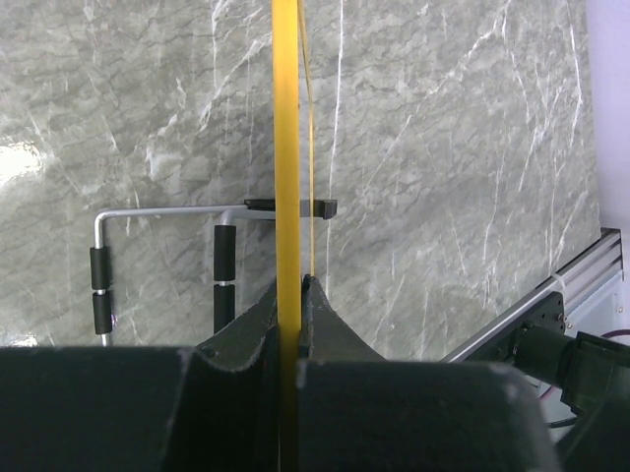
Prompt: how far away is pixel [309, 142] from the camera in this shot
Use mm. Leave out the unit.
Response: 315

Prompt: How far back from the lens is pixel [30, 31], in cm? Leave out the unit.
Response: 21.7

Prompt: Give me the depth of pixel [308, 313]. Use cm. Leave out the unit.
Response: 10.2

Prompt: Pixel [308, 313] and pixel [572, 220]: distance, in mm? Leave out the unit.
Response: 575

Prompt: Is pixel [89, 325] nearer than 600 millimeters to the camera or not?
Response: yes

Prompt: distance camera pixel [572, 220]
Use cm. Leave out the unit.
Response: 54.1

